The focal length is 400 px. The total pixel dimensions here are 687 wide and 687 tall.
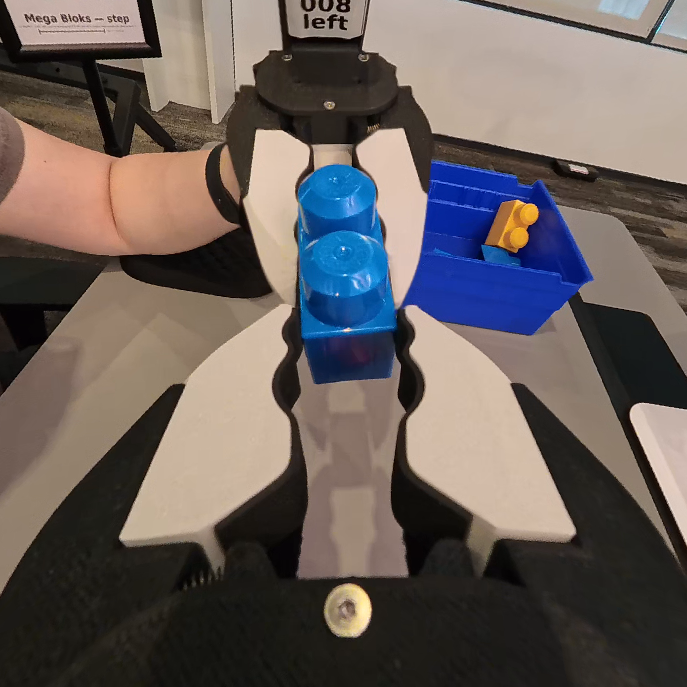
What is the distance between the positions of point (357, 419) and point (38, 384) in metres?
0.280

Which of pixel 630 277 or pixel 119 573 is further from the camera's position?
pixel 630 277

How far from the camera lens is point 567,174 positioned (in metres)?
2.681

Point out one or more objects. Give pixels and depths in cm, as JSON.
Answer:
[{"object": "blue bin", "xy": [496, 301], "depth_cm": 43.1}, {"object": "orange two-stud block", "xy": [508, 226], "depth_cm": 52.1}]

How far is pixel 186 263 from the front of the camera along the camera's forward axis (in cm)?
44.8

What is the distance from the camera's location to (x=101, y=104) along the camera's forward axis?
2.618 ft

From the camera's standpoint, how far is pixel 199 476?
0.073 meters

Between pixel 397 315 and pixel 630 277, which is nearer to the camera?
pixel 397 315

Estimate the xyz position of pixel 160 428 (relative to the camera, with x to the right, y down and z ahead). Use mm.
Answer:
(-37, 17, 83)

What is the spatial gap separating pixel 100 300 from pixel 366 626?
46.1 cm

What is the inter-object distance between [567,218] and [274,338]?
0.744m

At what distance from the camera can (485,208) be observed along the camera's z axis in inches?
22.00

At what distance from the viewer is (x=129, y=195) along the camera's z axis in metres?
0.393

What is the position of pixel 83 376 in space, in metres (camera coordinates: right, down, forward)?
(-0.233, 0.029, 0.365)

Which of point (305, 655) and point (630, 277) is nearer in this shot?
point (305, 655)

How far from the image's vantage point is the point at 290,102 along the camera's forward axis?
190 mm

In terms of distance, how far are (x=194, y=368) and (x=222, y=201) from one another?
6.21 inches

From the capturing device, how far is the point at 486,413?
85mm
